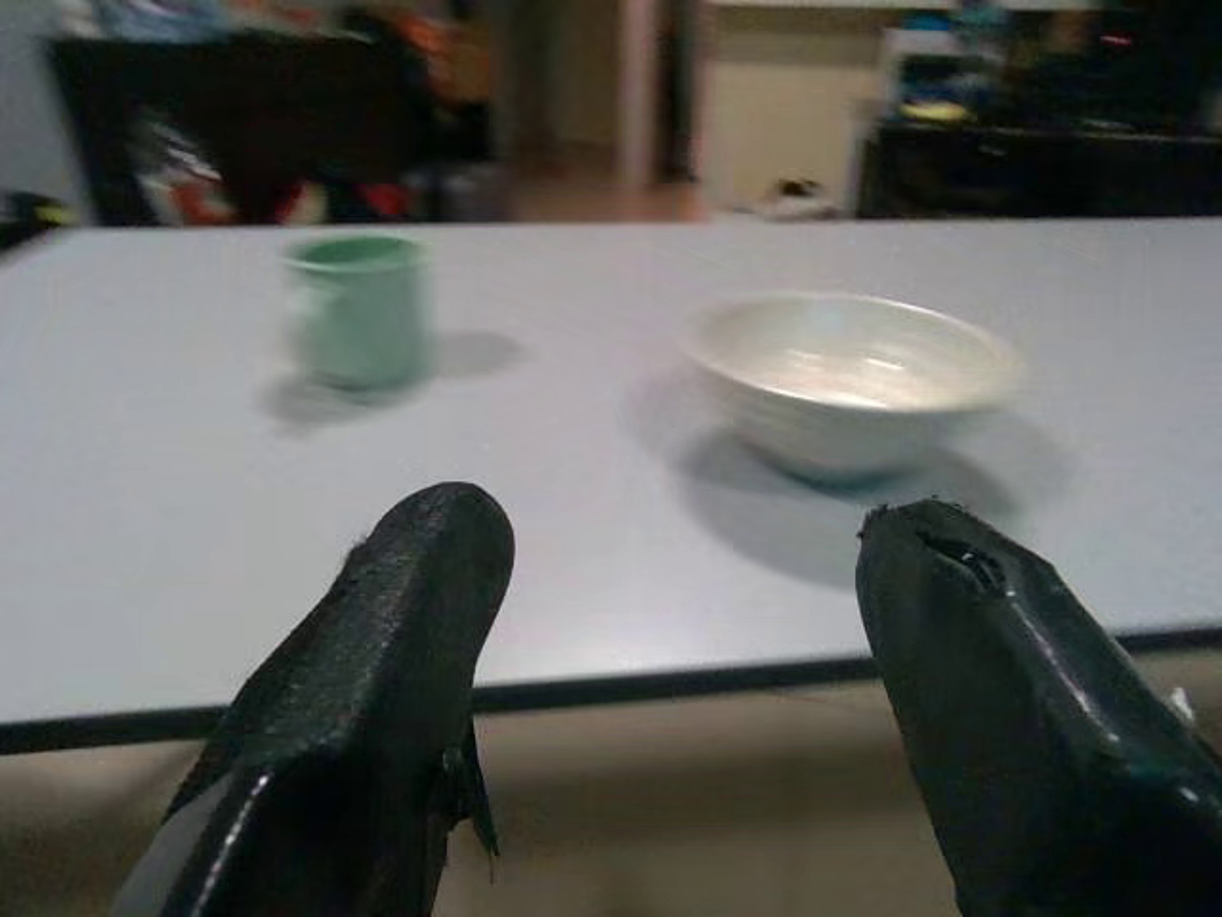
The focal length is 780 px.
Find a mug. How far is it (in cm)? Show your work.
Pixel: (358, 323)
Endpoints: (293, 317), (424, 307)
Size in pixels = √((424 − 293)² + (317 − 307)²) = 131 px
Real size ≈ 7.4 cm
Distance = focal length × real size / size in pixels = 780 × 7.4 / 131 = 44.1 cm
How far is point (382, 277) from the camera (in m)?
0.435
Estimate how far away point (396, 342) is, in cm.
45.9
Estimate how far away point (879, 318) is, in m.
0.430
